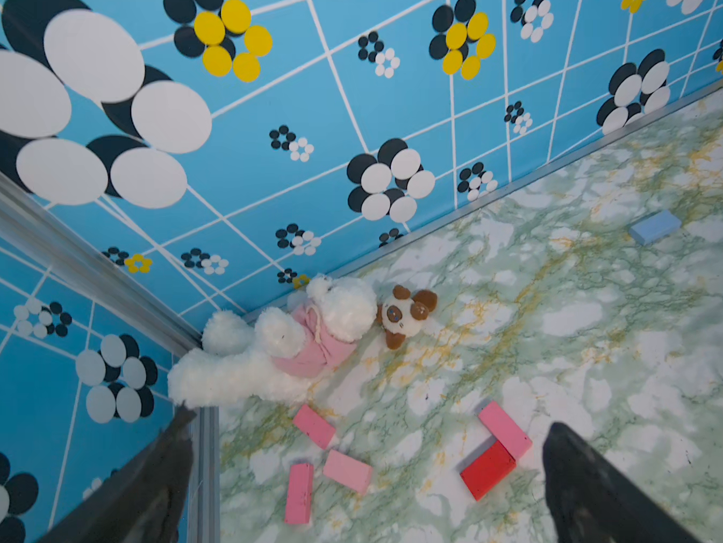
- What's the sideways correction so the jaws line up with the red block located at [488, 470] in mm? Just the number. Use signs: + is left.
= -152
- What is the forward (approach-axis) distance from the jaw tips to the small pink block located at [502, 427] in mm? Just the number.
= 238
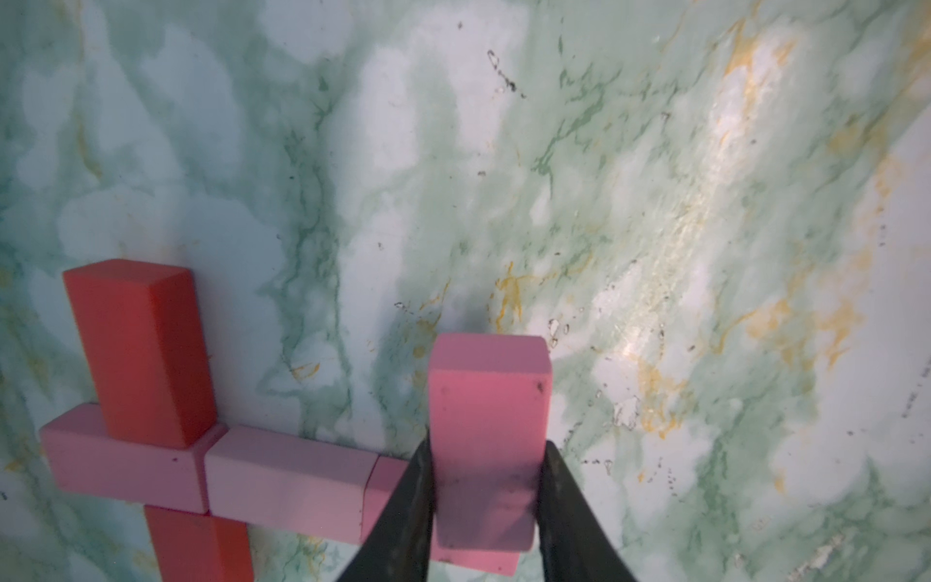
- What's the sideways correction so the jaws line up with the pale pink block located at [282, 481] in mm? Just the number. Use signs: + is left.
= 73
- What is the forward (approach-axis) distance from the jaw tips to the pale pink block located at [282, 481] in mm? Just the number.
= 12
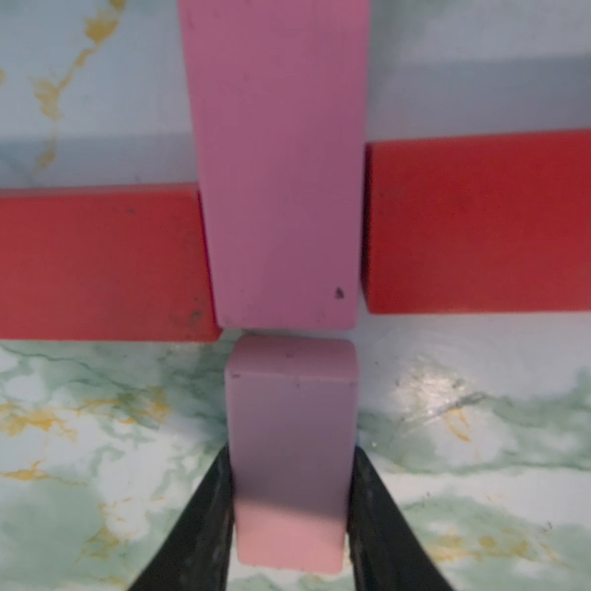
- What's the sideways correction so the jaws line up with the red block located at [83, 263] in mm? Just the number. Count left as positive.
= 40
